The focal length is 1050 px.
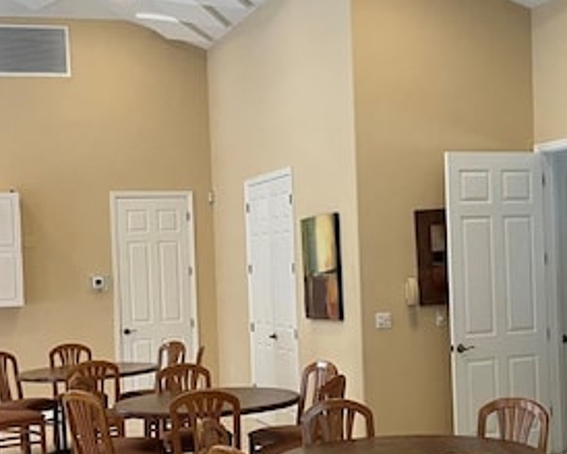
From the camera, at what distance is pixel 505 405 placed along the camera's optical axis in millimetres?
4974

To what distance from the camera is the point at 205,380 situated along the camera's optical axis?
25.2 ft

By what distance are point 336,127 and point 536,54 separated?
1.60 m

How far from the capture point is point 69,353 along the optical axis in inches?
375

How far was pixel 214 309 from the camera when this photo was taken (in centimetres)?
1124

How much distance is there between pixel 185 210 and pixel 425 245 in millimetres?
4157

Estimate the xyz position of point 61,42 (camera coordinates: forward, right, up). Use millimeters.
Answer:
(10926, -2289, 1885)

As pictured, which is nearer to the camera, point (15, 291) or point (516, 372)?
point (516, 372)

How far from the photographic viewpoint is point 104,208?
11.0m

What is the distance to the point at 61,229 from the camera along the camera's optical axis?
10787mm

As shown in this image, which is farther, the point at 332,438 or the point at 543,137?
the point at 543,137

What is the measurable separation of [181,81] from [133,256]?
1.92 m

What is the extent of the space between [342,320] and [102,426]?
242cm

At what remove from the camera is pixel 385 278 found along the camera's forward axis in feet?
24.7

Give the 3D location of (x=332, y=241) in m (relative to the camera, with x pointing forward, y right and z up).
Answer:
(7.81, 0.36, -0.11)

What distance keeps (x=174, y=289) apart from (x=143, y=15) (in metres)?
2.82

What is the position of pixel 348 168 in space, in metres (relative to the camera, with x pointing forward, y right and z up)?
(7.58, 0.47, 0.41)

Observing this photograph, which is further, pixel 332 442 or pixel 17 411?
pixel 17 411

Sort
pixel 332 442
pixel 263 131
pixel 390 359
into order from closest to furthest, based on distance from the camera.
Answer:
pixel 332 442
pixel 390 359
pixel 263 131

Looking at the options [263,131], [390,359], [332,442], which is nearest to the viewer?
[332,442]

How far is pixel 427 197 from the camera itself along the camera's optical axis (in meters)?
7.67

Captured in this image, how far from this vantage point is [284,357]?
9022mm

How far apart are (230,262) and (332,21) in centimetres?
360
